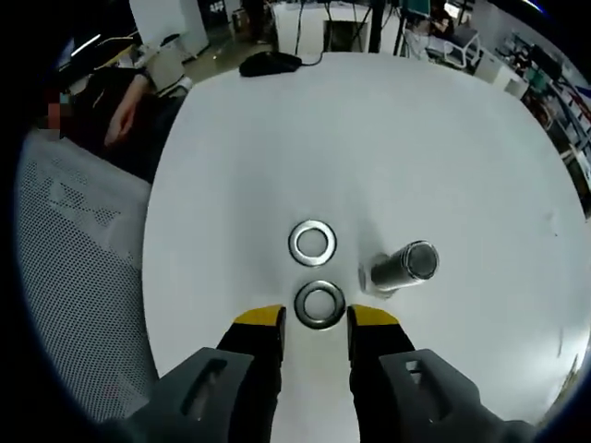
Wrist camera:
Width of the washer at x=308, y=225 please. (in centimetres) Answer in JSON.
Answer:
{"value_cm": 3.6}
